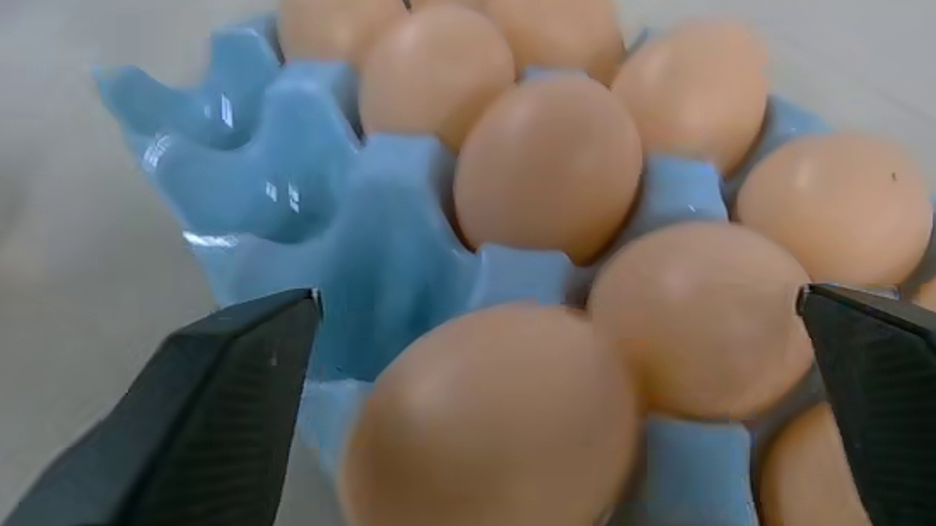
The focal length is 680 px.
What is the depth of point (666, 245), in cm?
12.9
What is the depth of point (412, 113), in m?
0.169
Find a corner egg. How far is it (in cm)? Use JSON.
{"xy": [692, 86], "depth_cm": 17.1}
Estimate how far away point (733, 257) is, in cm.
12.4
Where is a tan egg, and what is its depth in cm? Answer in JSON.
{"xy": [842, 200], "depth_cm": 14.0}
